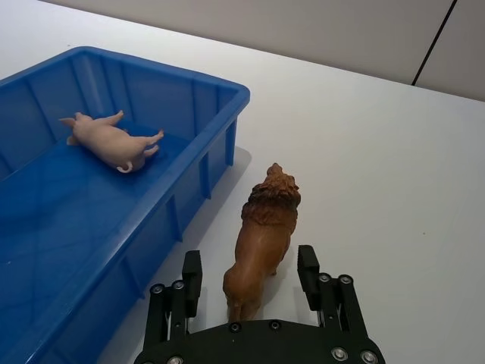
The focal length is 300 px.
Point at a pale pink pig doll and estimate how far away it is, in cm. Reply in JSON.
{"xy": [122, 151], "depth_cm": 24.9}
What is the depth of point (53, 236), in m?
0.21
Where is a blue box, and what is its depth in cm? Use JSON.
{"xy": [88, 230], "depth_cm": 22.1}
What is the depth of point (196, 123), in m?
0.29
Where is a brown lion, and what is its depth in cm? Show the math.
Position in the image: (270, 214)
Opposite edges: (238, 238), (285, 251)
Apparent size = √((285 − 238)² + (251 − 238)²) = 49 px
True size ≈ 2.9 cm
Depth = focal length × true size ÷ apparent size = 300 × 2.9 ÷ 49 = 17.8 cm
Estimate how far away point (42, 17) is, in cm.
51.4
